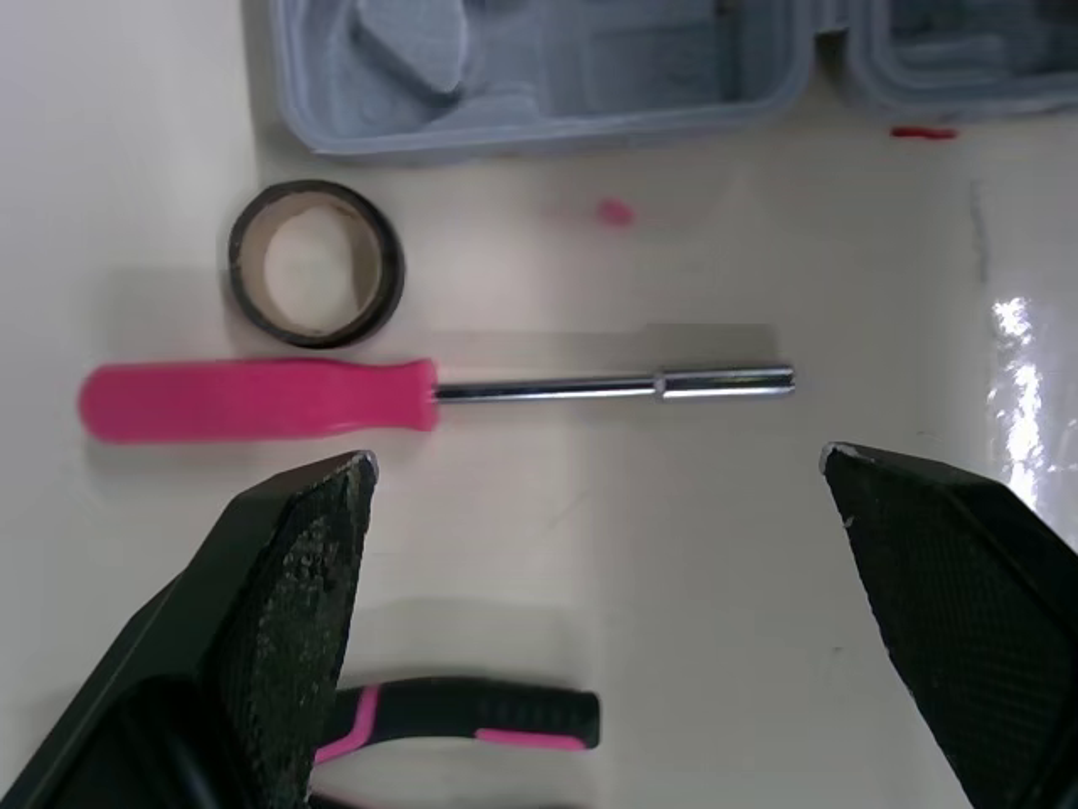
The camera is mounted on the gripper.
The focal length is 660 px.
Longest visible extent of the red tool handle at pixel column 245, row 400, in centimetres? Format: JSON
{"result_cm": 8}
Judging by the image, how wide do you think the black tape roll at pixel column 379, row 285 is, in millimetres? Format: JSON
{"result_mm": 41}
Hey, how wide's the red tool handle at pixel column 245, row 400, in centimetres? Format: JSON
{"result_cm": 2}
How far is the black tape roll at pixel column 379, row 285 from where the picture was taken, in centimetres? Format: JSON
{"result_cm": 16}
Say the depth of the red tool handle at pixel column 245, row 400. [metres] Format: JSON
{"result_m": 0.15}
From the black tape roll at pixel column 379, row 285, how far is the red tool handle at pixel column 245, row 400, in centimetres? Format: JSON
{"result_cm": 4}
